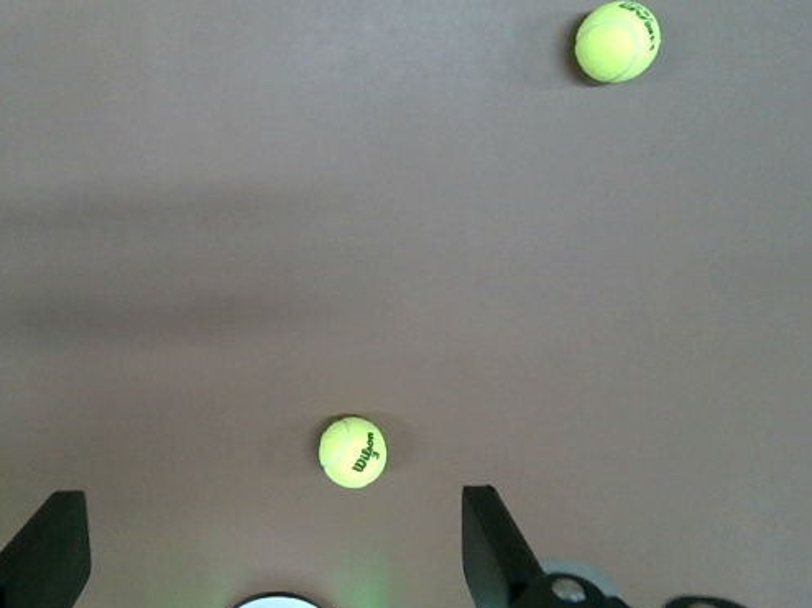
the yellow tennis ball seen at [618, 36] aperture needed: 66 mm
